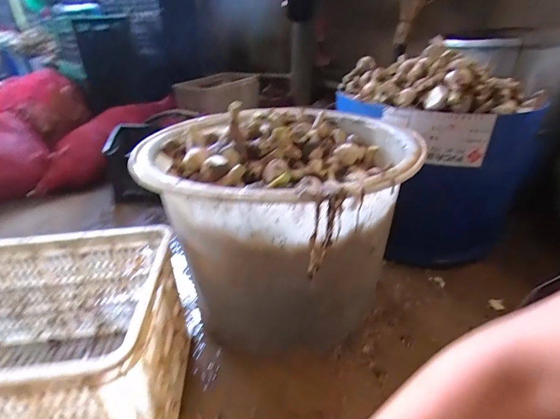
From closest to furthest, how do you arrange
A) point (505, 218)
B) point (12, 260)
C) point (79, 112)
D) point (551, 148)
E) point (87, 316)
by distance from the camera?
point (12, 260) → point (87, 316) → point (505, 218) → point (551, 148) → point (79, 112)

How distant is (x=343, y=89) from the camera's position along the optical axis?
3.775ft

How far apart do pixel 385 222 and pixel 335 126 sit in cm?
40.6

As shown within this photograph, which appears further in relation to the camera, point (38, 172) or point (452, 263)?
point (38, 172)

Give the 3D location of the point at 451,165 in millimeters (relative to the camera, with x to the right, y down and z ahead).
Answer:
(437, -113, 852)

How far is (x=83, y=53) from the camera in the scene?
176.7 cm

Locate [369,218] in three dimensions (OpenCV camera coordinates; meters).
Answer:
(0.170, 0.016, 0.635)

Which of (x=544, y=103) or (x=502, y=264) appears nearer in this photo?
(x=544, y=103)

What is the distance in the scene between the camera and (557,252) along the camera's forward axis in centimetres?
91.1

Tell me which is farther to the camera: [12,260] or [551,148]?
[551,148]

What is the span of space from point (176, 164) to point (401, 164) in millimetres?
509

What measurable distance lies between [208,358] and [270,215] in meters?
0.417

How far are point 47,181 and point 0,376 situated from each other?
4.347ft

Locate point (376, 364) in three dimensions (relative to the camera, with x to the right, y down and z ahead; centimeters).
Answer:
(21.4, 34.5, 74.2)

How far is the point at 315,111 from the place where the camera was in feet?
3.290

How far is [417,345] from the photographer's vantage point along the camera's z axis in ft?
2.635

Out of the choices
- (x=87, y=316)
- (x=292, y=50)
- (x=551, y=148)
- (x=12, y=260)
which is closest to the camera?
(x=12, y=260)

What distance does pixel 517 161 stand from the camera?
2.927 feet

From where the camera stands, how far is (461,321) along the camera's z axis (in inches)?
33.46

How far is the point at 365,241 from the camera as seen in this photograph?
675mm

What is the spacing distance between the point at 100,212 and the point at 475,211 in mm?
1347

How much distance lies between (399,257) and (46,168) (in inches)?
59.43

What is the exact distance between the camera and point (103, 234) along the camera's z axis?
2.353 ft
